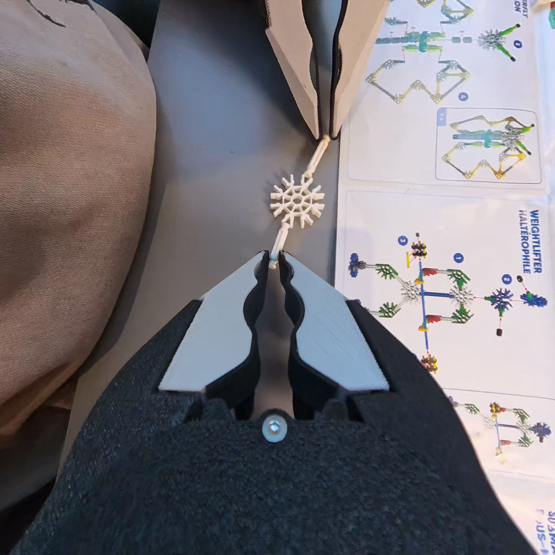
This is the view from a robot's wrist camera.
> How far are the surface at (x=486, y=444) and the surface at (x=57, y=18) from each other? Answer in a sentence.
Measured in 3D, the distance from the surface at (x=486, y=444) to the surface at (x=57, y=18) is 337 mm.
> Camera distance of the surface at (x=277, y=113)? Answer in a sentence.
From the lens, the surface at (x=277, y=113) is about 175 mm away.
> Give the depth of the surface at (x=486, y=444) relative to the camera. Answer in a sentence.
The surface at (x=486, y=444) appears at a camera distance of 143 mm.
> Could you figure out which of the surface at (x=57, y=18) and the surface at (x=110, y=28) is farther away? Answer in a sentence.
As for the surface at (x=57, y=18) and the surface at (x=110, y=28), the farther away is the surface at (x=110, y=28).
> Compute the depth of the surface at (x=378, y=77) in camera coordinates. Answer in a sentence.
The depth of the surface at (x=378, y=77) is 176 mm.
